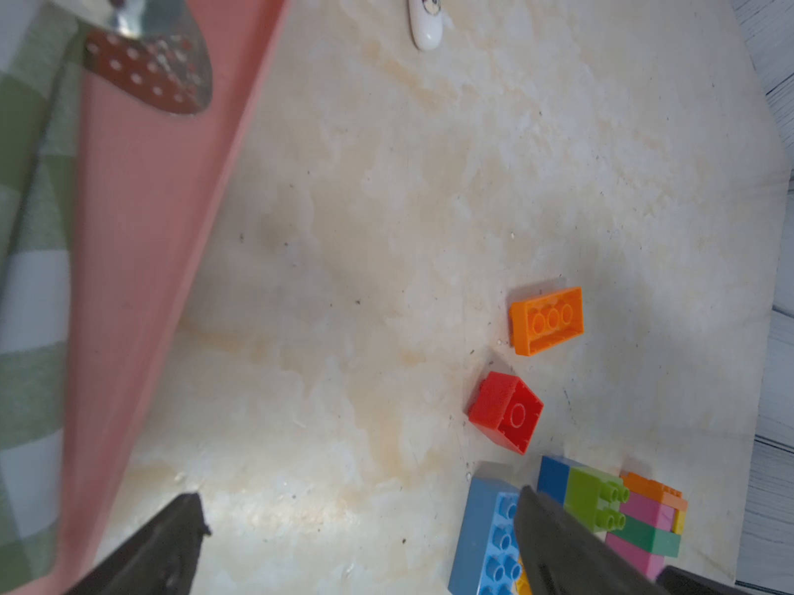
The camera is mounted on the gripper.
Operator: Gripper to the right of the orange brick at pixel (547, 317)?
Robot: No.
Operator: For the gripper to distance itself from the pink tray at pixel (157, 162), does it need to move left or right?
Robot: Right.
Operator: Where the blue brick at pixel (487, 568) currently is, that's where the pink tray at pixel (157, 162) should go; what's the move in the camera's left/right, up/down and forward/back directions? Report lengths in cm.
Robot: Right: 14.0 cm, then down: 17.9 cm, then forward: 7.2 cm.
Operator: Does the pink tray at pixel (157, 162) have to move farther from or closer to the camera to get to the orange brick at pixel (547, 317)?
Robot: Farther.
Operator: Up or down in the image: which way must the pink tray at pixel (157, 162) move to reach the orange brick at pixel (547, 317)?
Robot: Down.
